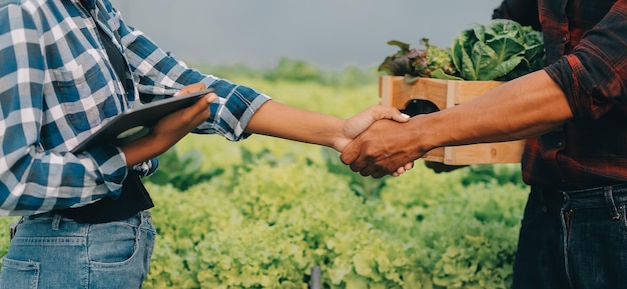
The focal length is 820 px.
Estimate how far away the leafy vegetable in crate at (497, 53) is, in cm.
314.1
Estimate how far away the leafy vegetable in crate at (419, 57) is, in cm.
330.5
